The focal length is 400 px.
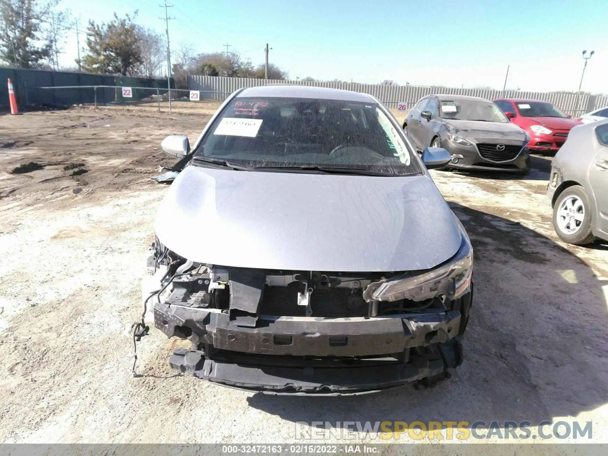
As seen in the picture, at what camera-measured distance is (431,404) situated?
2.47m

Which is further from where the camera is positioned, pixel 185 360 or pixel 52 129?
pixel 52 129

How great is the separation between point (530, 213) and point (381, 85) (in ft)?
111

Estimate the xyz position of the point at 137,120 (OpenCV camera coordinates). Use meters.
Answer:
(-7.19, -4.62, 17.20)

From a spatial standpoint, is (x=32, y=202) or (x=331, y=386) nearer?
(x=331, y=386)

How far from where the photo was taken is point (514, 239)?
16.8 feet

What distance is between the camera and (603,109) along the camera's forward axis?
12.2 meters

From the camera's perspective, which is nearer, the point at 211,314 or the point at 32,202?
the point at 211,314

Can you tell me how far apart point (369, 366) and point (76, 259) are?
342cm

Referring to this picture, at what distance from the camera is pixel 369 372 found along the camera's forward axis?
2.09m

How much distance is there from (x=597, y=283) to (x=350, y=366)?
3.24 metres

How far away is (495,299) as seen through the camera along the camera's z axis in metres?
3.62

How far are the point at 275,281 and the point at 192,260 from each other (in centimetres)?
45

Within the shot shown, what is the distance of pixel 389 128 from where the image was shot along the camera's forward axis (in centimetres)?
353

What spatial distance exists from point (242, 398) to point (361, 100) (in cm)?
280

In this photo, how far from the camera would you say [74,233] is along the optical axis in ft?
15.9

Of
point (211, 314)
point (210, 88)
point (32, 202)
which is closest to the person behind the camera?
point (211, 314)

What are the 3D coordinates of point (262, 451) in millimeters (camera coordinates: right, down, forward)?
(-224, 1193, 2129)

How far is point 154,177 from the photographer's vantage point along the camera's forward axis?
763 cm

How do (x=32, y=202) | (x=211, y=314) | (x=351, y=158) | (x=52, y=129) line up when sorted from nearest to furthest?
(x=211, y=314) < (x=351, y=158) < (x=32, y=202) < (x=52, y=129)

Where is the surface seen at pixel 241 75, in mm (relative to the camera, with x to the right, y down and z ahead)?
(-8794, -21483, 56125)

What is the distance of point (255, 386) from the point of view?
2.03 meters

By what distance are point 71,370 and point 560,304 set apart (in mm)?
3973
